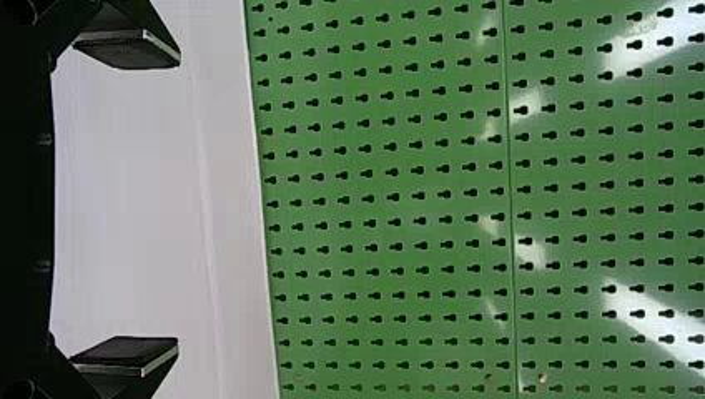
Checking: how far is the spot at (301, 251) from my camera right now?
70.2 centimeters
What's the depth to the spot at (278, 228)?
70.3 centimeters
Checking: how far is the spot at (587, 35) from my camera right now?
60.9 centimeters
i need the depth for the spot at (143, 281)
50.2 centimeters
